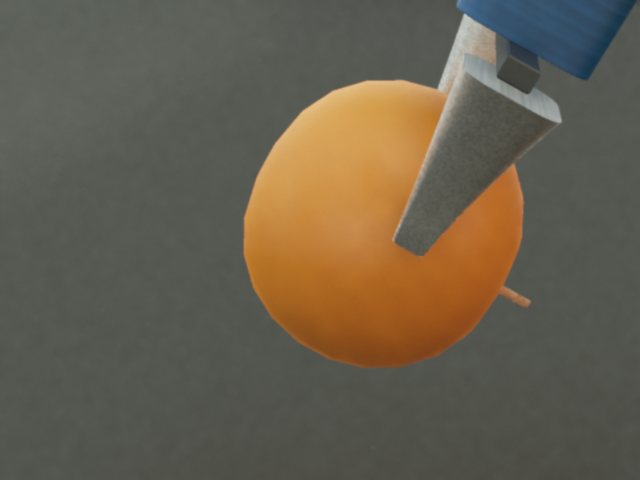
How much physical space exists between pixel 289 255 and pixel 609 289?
305 millimetres

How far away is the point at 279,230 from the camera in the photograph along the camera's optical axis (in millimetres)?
330

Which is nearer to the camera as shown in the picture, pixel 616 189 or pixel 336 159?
pixel 336 159

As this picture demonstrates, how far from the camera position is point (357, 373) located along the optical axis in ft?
1.69

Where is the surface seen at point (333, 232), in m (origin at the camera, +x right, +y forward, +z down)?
(0.003, 0.321, -0.002)

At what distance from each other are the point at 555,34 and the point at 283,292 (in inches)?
3.86

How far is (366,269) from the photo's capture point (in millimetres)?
321

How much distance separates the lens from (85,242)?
0.67 metres

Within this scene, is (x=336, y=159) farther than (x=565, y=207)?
No

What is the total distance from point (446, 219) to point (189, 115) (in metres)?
0.64

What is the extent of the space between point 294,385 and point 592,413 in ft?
0.39

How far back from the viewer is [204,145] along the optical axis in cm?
85.0

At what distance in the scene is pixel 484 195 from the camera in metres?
0.33

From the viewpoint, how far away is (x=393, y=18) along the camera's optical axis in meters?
1.30

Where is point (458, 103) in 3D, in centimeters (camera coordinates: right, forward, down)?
(3.1, 28.1, -3.1)

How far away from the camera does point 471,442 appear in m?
0.46

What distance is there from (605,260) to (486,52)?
0.28 meters

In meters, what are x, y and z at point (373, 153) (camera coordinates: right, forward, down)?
(0.014, 0.322, -0.022)

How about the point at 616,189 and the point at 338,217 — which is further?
the point at 616,189

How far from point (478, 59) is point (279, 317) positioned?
0.311 feet

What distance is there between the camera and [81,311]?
22.89 inches
